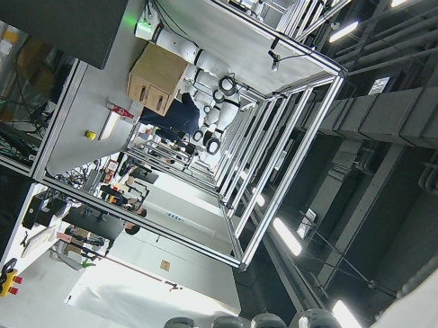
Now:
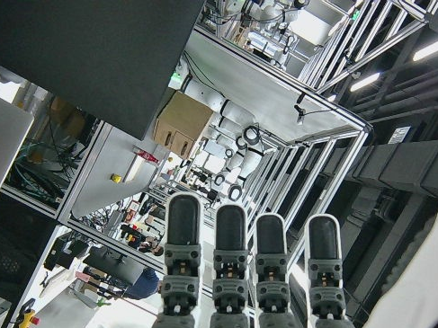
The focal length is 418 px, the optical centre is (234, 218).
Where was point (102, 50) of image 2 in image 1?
out of view
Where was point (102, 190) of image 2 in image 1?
[77, 148]
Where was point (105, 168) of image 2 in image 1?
[78, 124]
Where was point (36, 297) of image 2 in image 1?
[17, 257]
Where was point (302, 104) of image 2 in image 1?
[276, 50]
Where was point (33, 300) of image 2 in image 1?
[15, 260]
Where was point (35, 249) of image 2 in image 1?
[12, 208]
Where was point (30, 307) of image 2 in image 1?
[12, 267]
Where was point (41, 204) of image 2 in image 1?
[15, 162]
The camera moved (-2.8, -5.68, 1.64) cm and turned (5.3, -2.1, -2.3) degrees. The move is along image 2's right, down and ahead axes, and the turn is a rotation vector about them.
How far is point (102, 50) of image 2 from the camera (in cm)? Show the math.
Same point in image 1: out of view, so can't triangulate
Depth by eye ≈ 63.4 cm
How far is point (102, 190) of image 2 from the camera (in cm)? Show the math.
Same point in image 1: (77, 148)
Lens distortion: small
With the camera's turn undone = (77, 148) rotated by (-5.3, 2.1, 2.3) degrees = (98, 182)
Shift in y = 182 - 190 = -8 px, too small to triangulate
Depth by eye ≈ 255.4 cm
